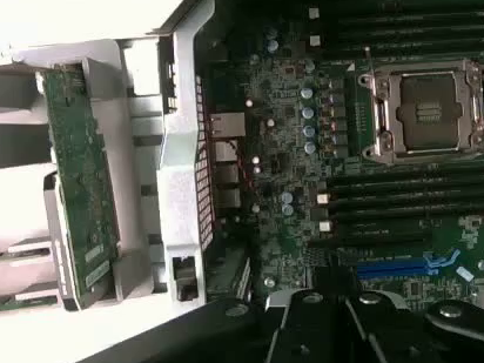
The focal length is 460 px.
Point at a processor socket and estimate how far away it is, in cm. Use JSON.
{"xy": [427, 105], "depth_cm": 35.2}
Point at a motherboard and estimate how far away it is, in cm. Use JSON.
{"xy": [416, 139], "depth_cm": 35.1}
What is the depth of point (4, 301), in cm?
35.1
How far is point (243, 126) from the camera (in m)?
0.32
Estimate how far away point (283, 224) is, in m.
0.35
